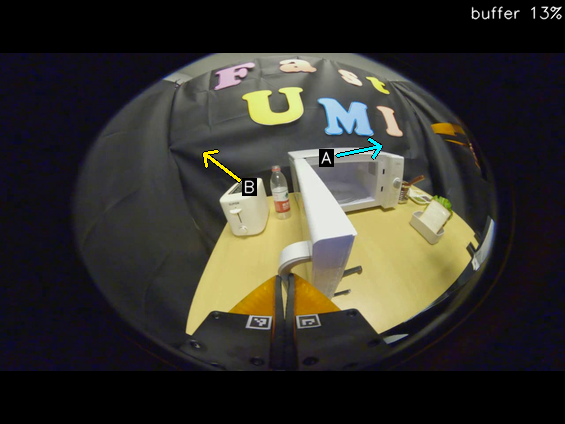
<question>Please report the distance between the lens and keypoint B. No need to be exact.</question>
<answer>62 centimeters</answer>
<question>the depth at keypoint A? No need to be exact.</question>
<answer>71 centimeters</answer>
